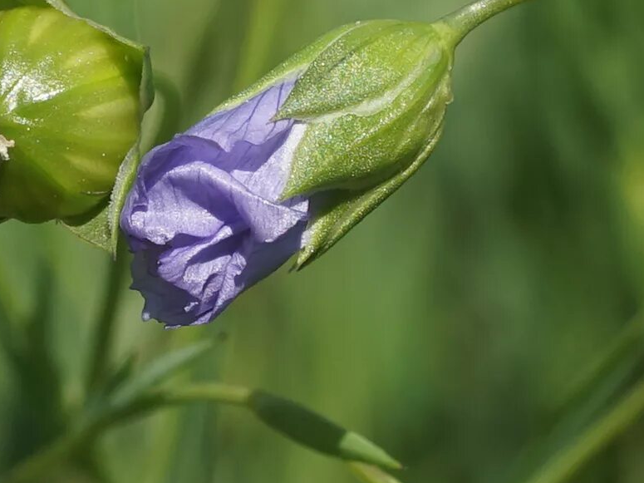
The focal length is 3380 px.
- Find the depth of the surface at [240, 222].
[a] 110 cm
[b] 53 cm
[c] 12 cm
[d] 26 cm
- c
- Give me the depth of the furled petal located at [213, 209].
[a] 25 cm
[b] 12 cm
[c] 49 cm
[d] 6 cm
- b
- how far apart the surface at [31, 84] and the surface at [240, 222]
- 1 cm
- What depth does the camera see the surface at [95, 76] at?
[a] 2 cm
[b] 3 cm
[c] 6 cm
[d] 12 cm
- d
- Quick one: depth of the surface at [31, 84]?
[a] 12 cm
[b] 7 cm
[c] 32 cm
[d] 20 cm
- a
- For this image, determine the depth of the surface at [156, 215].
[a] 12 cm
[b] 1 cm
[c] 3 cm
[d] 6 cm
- a
